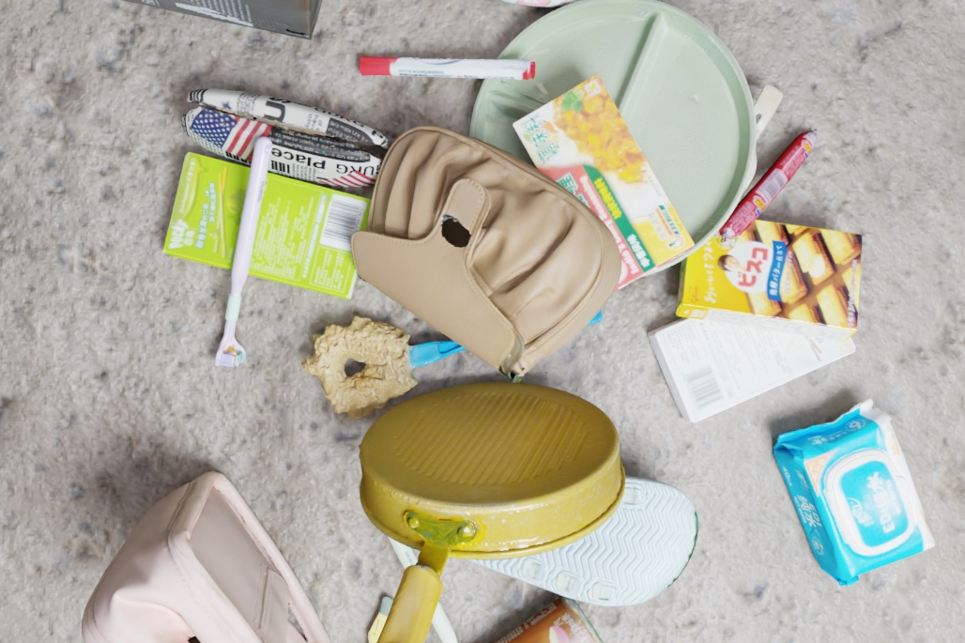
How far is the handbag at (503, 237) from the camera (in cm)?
65.8
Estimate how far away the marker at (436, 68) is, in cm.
70.5
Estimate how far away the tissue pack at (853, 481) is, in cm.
72.8
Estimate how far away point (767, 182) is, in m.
0.709
